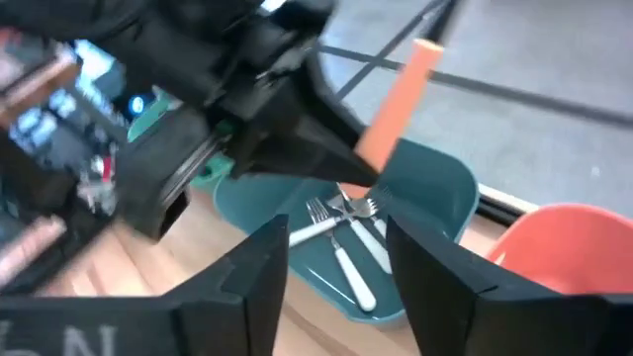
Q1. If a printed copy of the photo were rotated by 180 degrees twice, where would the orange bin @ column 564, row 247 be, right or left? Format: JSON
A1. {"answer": "right"}

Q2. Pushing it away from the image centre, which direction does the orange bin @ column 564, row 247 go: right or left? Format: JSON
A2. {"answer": "right"}

